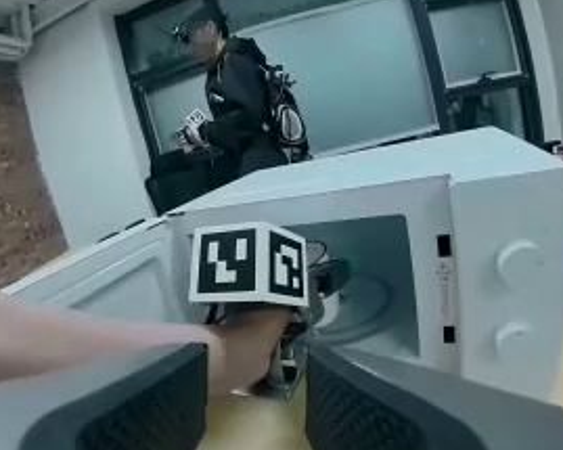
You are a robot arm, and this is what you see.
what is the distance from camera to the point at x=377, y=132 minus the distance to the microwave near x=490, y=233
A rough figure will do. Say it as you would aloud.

seven feet

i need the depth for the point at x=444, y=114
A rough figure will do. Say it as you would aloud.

eight feet

